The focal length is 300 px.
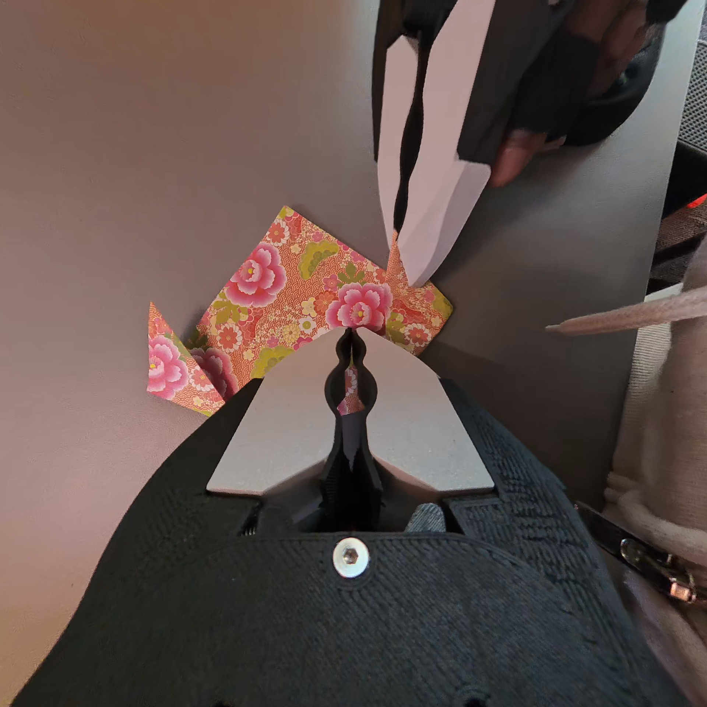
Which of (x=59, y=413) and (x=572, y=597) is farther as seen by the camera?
(x=59, y=413)

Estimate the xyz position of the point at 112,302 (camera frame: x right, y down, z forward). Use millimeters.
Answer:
(-115, -25, 141)

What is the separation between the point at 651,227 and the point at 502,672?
221 millimetres

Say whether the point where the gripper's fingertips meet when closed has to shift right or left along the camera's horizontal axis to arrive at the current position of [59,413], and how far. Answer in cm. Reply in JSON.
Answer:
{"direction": "left", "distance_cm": 13.2}

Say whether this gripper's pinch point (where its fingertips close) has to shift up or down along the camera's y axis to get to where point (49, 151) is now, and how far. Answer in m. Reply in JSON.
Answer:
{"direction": "up", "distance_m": 0.091}

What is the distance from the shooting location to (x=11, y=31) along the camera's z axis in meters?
0.154

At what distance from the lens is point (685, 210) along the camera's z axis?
3.216 feet

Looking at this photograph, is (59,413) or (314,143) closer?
(59,413)

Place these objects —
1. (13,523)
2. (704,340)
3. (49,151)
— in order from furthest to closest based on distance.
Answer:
1. (49,151)
2. (13,523)
3. (704,340)

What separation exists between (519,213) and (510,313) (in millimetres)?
56

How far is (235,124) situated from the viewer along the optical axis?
0.513ft

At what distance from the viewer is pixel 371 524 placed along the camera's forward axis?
137mm

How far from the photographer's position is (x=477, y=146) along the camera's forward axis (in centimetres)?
9.0

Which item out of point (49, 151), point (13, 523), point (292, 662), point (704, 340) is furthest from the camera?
point (49, 151)

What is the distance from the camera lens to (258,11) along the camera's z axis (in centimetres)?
16.5

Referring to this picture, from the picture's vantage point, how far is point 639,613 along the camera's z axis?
0.102 meters

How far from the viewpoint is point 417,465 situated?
0.068 m

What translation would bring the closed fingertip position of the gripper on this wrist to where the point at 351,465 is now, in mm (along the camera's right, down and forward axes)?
(0, 63, -4)

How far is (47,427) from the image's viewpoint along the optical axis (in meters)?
0.133

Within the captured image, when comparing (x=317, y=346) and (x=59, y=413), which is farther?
(x=59, y=413)

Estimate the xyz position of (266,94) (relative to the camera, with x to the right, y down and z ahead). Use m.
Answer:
(-0.047, -0.140, 0.160)

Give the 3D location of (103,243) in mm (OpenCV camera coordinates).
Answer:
(-122, -53, 144)

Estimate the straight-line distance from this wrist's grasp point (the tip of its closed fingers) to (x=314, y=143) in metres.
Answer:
0.105

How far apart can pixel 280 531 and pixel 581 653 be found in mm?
48

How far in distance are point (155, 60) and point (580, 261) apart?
9.86 inches

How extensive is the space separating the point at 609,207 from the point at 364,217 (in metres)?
0.135

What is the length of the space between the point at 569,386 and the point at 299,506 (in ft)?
0.483
